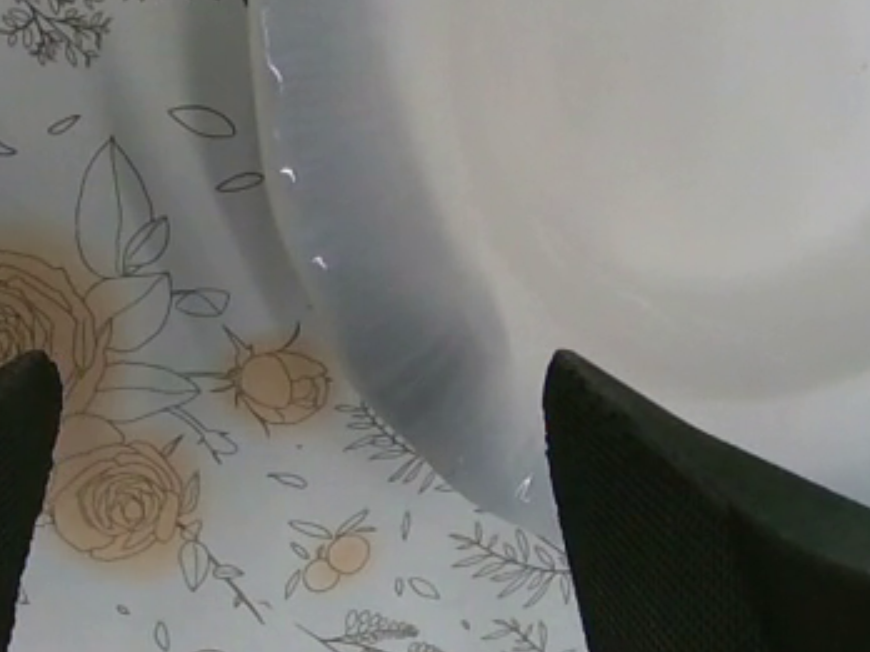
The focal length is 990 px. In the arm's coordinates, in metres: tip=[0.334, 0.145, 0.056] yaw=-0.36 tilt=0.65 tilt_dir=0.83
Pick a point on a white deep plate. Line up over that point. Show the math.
White deep plate: pixel (681, 8)
Where the gripper would land: (238, 287)
Offset right in the picture ≈ 0.086 m
Offset up in the picture ≈ 0.053 m
Picture right, in the arm's axes = (cos(yaw), sin(yaw)) = (cos(-0.36), sin(-0.36)) = (0.936, -0.352)
Picture up, in the arm's axes = (-sin(yaw), cos(yaw)) = (0.352, 0.936)
Move = offset right * picture right + offset up * picture up = 0.086 * (0.936, -0.352) + 0.053 * (0.352, 0.936) = (0.099, 0.019) m
Goal = tip + move = (0.334, 0.145) + (0.099, 0.019) = (0.433, 0.164) m
Length of the move = sqrt(0.099^2 + 0.019^2) = 0.101 m
Lined up before the move (within 0.02 m)? 0.101 >= 0.02, so no
